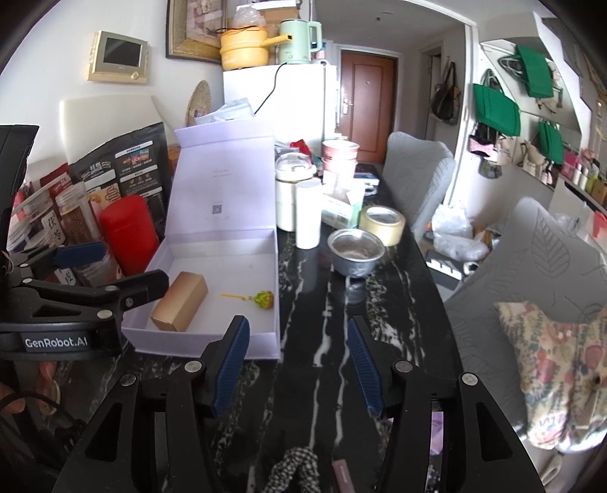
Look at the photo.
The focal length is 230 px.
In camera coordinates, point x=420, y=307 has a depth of 34.4 centimetres.
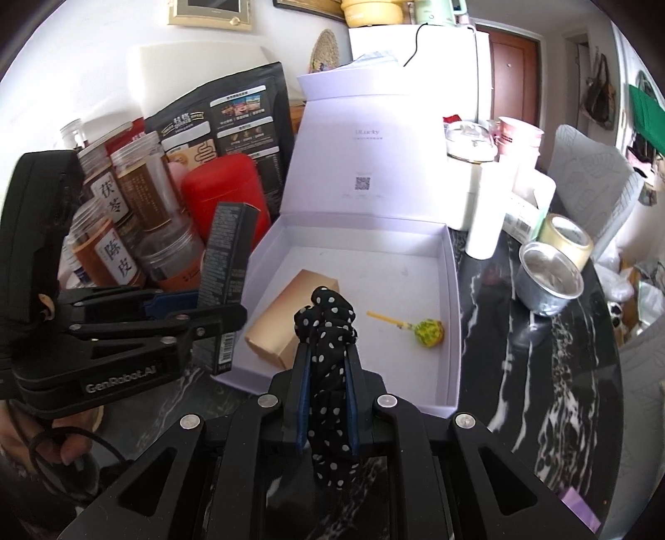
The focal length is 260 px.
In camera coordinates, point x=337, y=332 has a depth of 11.3 centimetres.
